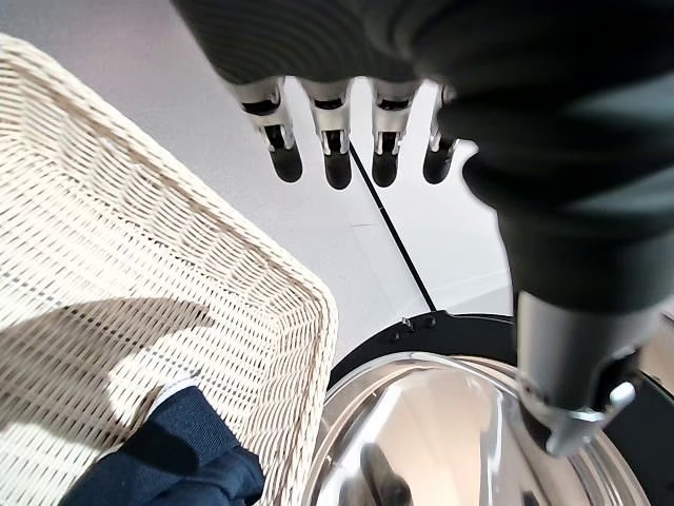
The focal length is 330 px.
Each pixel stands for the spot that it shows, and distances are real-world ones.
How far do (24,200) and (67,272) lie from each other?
0.065 m

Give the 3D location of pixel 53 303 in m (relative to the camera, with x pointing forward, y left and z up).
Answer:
(0.244, 0.215, -0.023)

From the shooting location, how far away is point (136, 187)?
275 millimetres

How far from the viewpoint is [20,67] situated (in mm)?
220

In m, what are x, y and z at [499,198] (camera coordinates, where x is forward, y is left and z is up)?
(0.060, -0.028, 0.013)

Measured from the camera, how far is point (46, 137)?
0.833 feet

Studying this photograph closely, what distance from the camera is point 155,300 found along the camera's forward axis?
29.1cm

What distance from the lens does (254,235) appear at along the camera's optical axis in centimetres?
30.0

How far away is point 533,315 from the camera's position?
70 millimetres

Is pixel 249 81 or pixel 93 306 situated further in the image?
pixel 93 306

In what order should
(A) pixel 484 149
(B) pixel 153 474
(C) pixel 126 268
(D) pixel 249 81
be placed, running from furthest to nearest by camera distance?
(C) pixel 126 268 > (B) pixel 153 474 > (D) pixel 249 81 > (A) pixel 484 149

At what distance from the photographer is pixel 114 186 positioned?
10.89 inches

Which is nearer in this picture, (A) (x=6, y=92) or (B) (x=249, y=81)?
(B) (x=249, y=81)

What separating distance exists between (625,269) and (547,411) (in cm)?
4.5

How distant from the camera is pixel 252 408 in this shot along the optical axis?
31.4cm

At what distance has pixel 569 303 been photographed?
63mm

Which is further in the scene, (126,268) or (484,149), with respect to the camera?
(126,268)

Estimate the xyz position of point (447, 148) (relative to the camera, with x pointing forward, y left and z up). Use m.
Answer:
(0.156, -0.048, 0.059)

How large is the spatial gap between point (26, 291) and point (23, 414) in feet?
0.277

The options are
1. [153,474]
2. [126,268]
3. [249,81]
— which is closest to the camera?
[249,81]

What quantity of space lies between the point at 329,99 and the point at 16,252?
0.262 metres

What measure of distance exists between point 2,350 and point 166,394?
0.352ft

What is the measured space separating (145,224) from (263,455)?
0.745 ft
